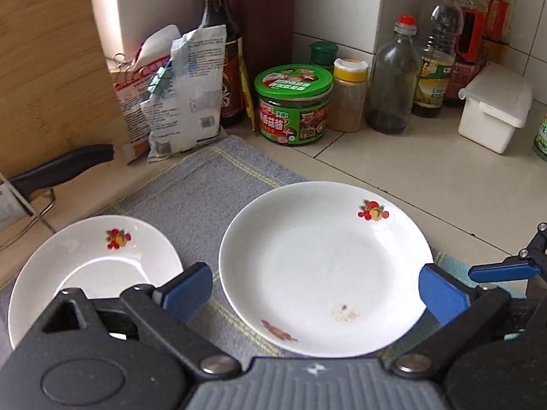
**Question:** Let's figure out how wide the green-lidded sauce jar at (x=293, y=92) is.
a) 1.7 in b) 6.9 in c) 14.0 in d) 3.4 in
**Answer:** d

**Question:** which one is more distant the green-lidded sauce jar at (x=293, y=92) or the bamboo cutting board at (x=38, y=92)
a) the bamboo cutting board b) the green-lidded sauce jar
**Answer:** b

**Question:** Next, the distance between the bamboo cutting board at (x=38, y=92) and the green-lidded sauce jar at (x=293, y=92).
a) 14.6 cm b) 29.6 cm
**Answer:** b

